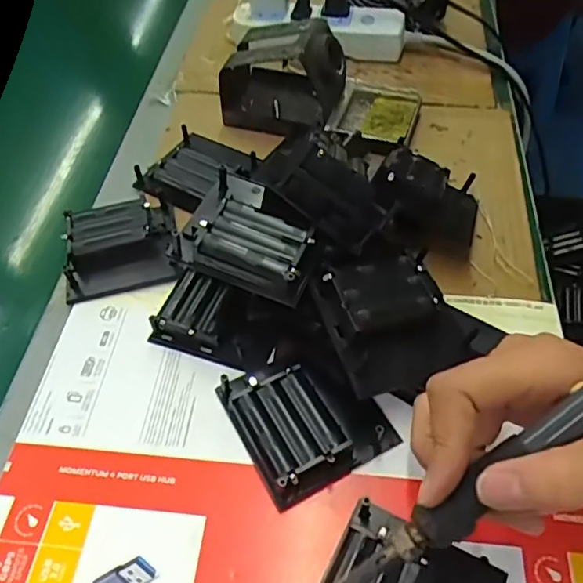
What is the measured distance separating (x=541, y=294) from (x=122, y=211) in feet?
0.97

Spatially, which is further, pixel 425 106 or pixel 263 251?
pixel 425 106

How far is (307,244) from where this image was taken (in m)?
0.32

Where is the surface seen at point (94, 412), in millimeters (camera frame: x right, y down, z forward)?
(-116, 71, 341)

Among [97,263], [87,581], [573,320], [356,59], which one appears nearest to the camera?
[87,581]

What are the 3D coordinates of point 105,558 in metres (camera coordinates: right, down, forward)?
(-0.093, 0.134, 0.291)

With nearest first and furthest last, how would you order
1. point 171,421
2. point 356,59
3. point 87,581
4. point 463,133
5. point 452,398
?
point 452,398, point 87,581, point 171,421, point 463,133, point 356,59

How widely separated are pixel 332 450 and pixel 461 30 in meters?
0.44

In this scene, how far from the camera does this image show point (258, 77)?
0.54 m

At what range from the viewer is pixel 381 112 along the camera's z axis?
19.20 inches

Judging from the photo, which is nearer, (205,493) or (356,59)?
(205,493)

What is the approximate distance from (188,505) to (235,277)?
0.12 meters

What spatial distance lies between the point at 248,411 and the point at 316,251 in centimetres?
9.7

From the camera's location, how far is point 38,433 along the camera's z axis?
33.3 cm

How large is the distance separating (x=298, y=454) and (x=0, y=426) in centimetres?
17.9

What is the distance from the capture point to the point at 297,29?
469mm

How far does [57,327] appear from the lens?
1.238 ft

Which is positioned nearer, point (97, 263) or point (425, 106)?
point (97, 263)

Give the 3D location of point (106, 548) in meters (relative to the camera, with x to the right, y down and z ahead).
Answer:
(-0.093, 0.130, 0.293)

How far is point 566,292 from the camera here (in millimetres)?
804

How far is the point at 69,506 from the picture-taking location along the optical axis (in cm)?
30.7

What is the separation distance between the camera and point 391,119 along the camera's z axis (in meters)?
0.48

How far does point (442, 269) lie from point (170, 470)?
0.21 m
